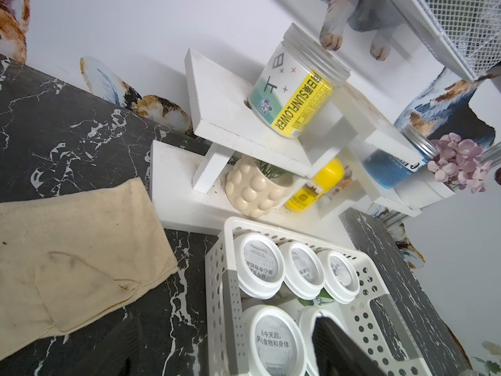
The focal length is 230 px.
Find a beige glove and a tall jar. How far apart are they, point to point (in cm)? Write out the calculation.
Beige glove: pixel (19, 270), depth ≈ 19.3 cm
Tall jar: pixel (298, 80), depth ≈ 23.7 cm
Offset across the image ≈ 30.3 cm
Depth offset = 23.7 - 19.3 = 4.4 cm
Distance = sqrt(offset across the image^2 + depth offset^2) = sqrt(30.3^2 + 4.4^2) = 30.6 cm
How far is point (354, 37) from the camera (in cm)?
39.4
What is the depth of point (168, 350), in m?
0.228
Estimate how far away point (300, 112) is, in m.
0.258
